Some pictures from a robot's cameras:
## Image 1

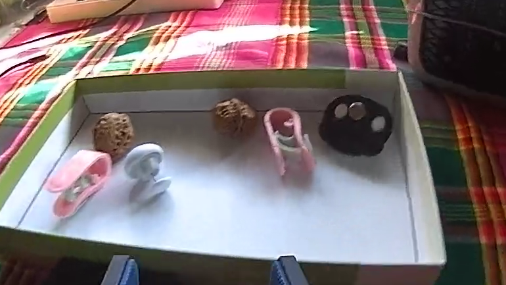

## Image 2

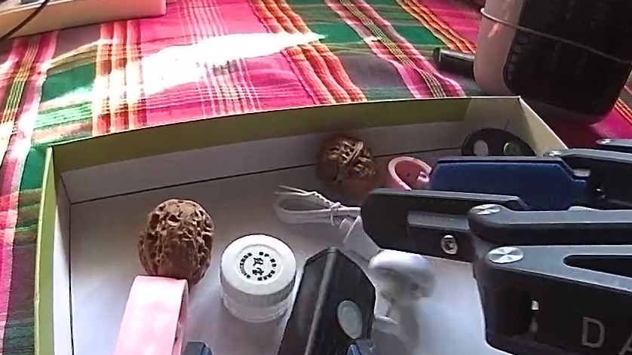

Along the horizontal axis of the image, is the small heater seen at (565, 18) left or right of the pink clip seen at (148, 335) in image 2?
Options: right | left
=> right
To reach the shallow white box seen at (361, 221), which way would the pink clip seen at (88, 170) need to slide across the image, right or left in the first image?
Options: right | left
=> right
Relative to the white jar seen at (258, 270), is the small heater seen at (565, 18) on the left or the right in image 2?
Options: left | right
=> right
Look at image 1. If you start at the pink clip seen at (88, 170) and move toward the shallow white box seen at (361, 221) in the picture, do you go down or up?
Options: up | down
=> down
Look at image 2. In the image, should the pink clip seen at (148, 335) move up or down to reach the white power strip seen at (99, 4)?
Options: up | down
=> up
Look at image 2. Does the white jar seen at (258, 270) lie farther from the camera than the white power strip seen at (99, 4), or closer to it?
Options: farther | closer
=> closer
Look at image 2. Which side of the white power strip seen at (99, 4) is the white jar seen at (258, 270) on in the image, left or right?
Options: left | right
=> right
